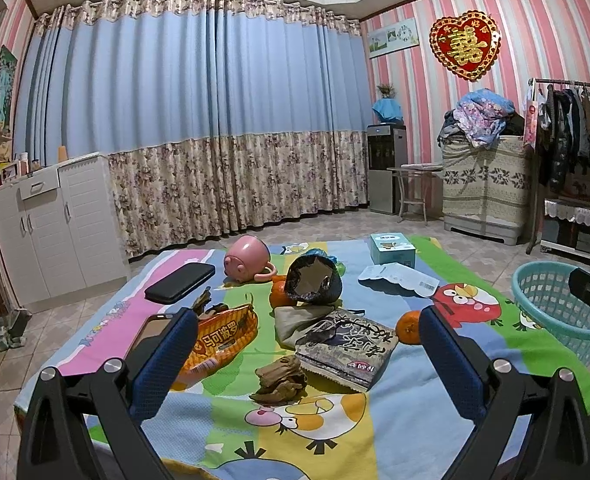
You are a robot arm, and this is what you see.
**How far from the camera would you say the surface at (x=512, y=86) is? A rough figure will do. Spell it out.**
One hundred fifty-three centimetres

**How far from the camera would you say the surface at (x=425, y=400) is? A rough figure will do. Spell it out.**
Twenty centimetres

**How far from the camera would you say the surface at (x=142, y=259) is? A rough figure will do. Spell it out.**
Two hundred eleven centimetres

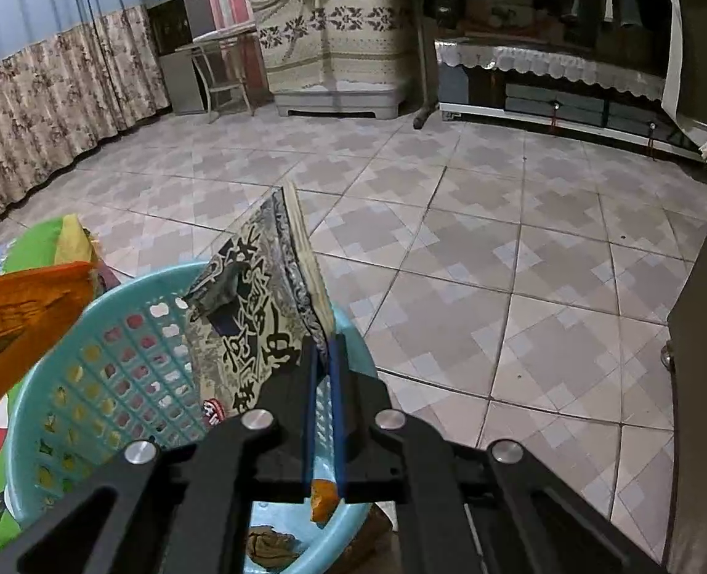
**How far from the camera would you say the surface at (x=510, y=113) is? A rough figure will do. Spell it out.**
One hundred fifty-seven centimetres

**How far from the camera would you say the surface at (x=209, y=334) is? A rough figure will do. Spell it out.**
Nineteen centimetres

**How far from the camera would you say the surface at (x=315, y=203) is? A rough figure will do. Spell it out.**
One hundred twenty-seven centimetres

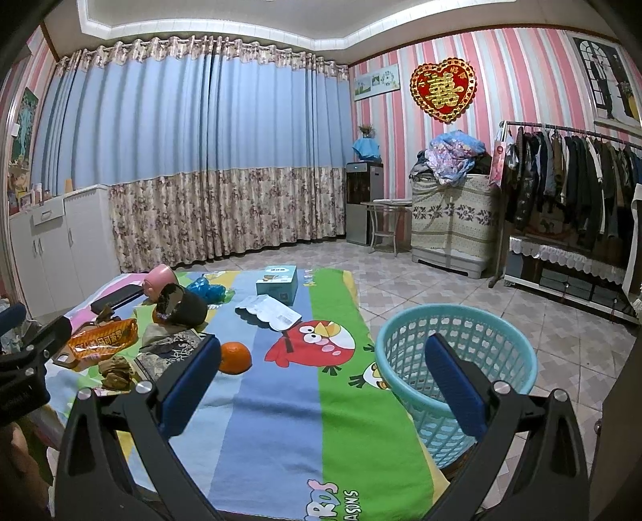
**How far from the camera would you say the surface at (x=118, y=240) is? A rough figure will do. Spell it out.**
One hundred seventy-five centimetres

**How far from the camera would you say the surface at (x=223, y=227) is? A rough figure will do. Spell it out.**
Two hundred forty-seven centimetres

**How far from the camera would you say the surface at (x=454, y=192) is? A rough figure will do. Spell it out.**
One hundred seventy-nine centimetres

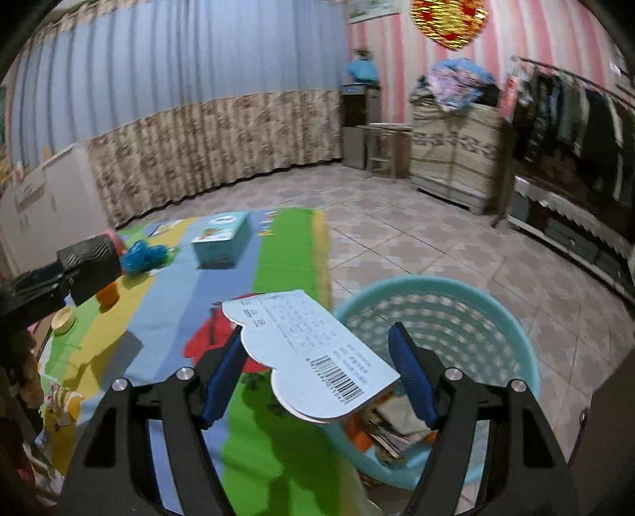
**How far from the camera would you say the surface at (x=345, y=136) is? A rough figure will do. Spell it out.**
Two hundred sixty-six centimetres

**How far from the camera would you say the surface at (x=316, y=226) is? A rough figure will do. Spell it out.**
Fifty centimetres

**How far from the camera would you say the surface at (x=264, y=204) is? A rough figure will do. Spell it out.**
One hundred ninety centimetres

